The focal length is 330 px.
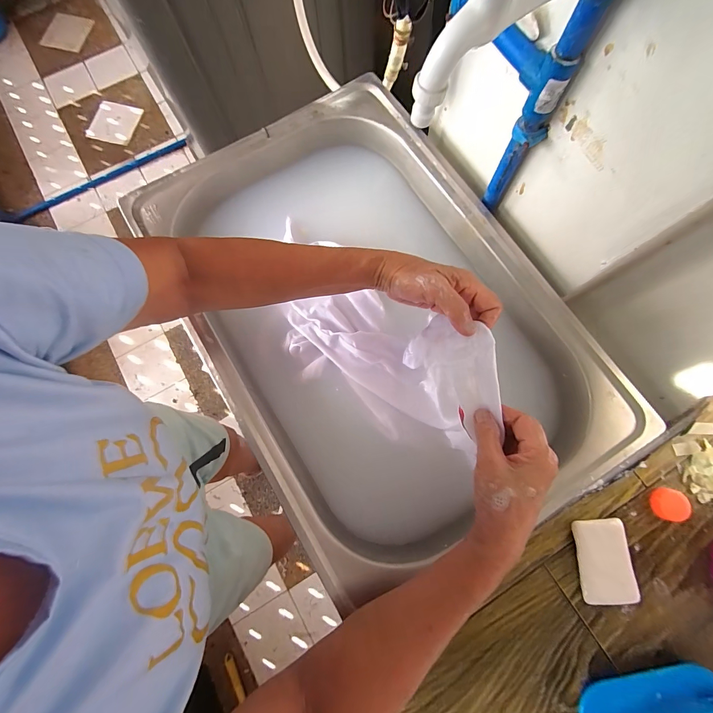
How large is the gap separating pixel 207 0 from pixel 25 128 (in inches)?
55.87

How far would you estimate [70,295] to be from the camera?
0.203 m

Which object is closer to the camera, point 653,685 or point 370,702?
point 370,702

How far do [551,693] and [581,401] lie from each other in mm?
287

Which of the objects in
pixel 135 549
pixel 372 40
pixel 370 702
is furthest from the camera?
pixel 372 40

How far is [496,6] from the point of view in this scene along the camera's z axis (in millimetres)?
187

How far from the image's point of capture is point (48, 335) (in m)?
0.199

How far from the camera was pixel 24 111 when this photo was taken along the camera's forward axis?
1.446 m

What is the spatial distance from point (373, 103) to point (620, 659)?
711 millimetres

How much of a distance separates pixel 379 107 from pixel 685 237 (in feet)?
1.337

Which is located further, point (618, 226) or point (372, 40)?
point (372, 40)

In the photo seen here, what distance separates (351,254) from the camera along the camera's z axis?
33.4cm

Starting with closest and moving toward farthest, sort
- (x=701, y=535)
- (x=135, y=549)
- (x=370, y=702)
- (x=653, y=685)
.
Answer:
(x=135, y=549), (x=370, y=702), (x=653, y=685), (x=701, y=535)

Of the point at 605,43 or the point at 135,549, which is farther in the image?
the point at 605,43

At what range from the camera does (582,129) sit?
30.9cm

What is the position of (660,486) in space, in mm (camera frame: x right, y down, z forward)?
(321, 137, 353)

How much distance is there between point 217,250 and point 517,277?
0.352 meters

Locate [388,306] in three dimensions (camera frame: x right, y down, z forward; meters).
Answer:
(0.044, -0.069, 0.460)

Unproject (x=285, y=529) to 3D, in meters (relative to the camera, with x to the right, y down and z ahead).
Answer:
(-0.183, 0.448, 0.864)

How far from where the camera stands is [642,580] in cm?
33.7

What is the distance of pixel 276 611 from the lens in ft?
3.412

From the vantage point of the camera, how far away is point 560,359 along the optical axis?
16.09 inches

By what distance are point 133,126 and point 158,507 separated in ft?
5.996
